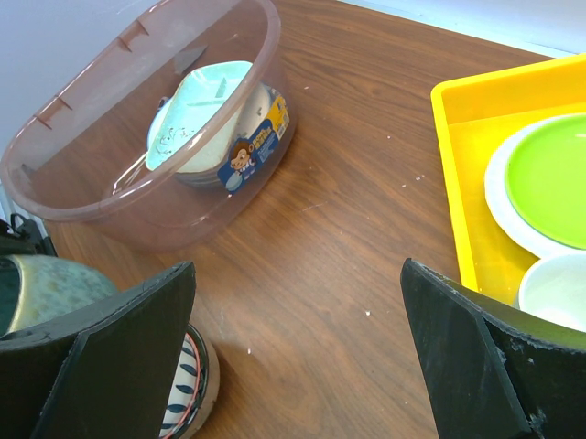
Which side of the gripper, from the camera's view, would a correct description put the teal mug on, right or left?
left
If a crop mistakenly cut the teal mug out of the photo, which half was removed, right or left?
left
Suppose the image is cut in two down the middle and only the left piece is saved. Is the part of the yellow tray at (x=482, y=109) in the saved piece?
no
